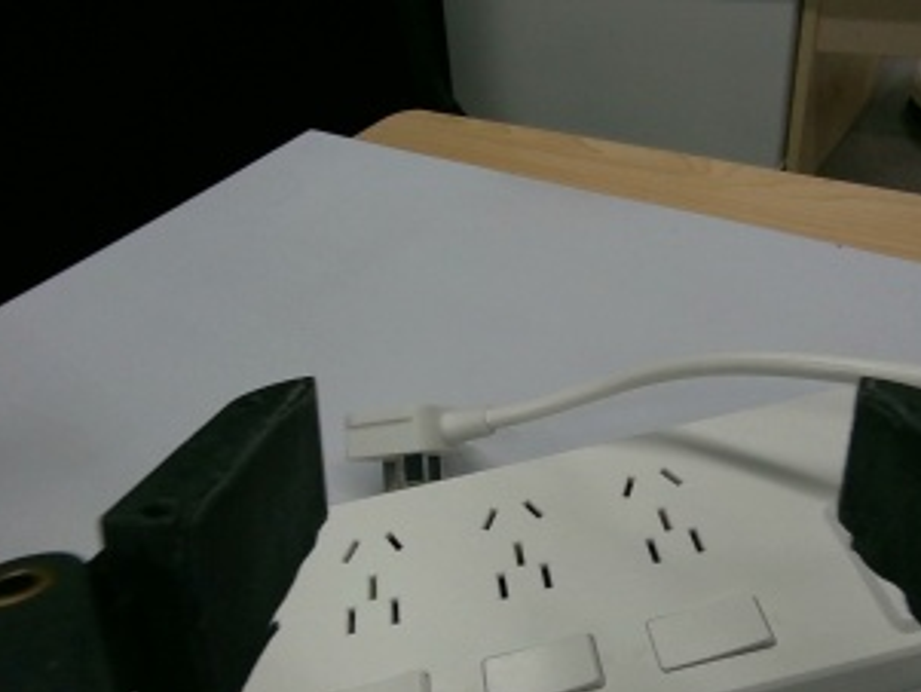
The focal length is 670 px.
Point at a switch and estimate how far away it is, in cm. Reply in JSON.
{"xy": [705, 635], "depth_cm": 16.8}
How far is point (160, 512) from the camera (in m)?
0.070
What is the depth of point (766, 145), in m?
1.354
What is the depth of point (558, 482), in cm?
21.0
